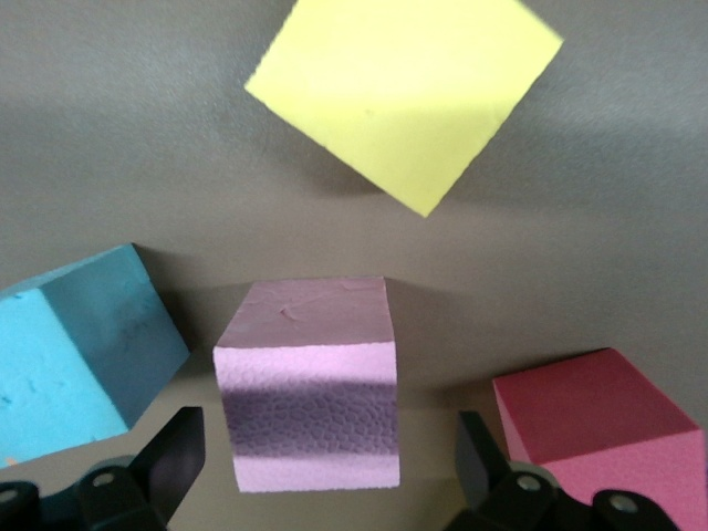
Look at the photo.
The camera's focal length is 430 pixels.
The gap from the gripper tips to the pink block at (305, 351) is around 4.8cm.
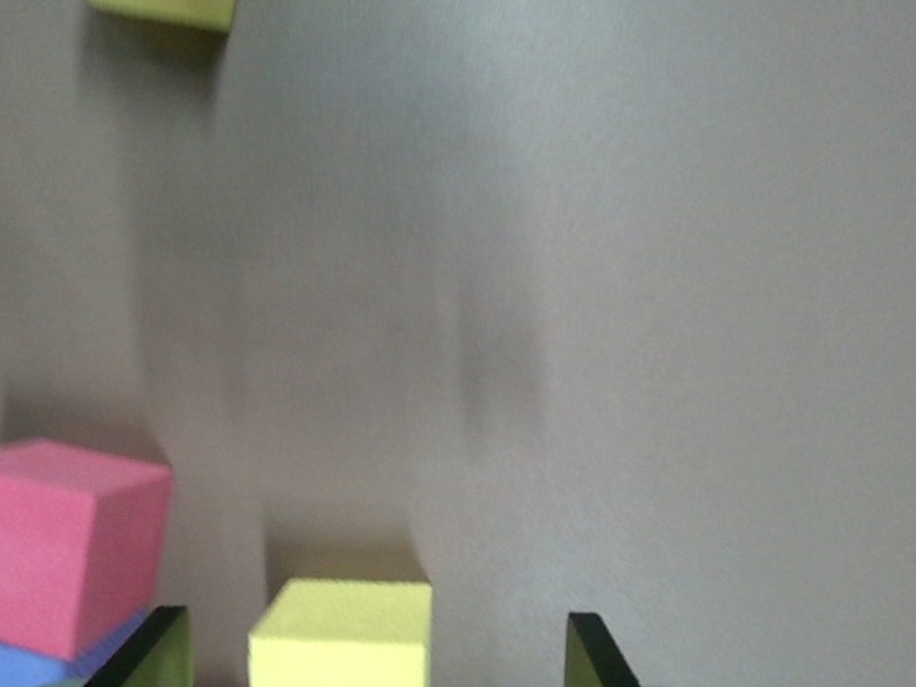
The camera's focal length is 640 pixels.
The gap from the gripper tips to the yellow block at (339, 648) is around 4.1cm.
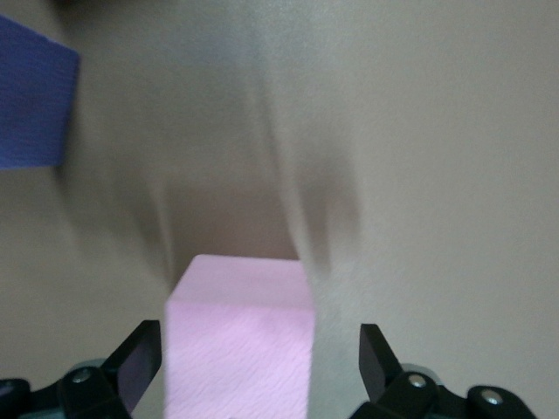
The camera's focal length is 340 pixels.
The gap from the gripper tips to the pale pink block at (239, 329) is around 4.8cm.
